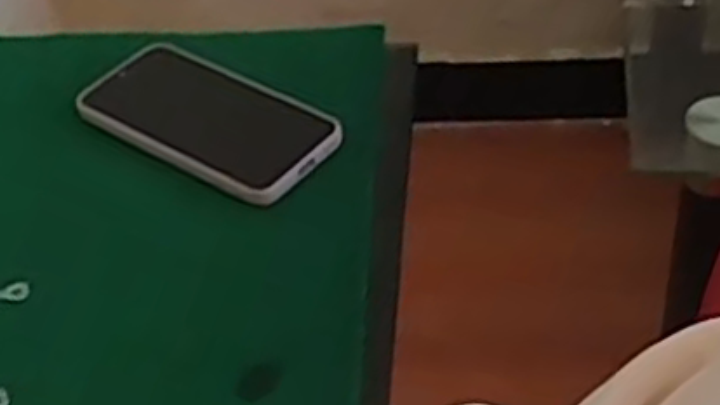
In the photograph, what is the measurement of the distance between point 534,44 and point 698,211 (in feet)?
1.814

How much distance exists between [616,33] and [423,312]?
1.632 ft

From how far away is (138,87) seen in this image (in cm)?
74.3

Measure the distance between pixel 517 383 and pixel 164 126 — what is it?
3.199 feet

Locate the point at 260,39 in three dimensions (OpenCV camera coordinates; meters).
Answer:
(-0.064, -0.105, 0.784)

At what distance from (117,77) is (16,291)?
0.538 feet

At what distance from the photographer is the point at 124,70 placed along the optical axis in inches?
29.42

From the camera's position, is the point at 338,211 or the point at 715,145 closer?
the point at 338,211

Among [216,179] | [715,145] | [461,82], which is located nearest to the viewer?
[216,179]

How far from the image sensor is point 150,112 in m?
0.738

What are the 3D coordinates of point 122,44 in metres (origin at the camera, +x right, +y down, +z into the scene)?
(-0.149, -0.100, 0.776)

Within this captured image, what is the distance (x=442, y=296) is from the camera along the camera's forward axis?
154.1cm

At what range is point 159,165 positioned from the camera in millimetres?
722

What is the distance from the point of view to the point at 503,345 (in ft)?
5.206

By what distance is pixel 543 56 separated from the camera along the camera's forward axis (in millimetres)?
1732

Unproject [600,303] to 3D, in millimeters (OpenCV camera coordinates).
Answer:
(314, 131, 1525)

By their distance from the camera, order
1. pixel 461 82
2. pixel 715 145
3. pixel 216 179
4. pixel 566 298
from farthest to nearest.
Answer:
pixel 461 82 → pixel 566 298 → pixel 715 145 → pixel 216 179

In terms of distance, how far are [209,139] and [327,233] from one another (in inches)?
3.66

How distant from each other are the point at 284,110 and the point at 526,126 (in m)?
1.144

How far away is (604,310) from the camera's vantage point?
5.020 feet

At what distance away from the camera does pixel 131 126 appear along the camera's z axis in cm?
72.2

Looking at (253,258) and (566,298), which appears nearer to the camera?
(253,258)
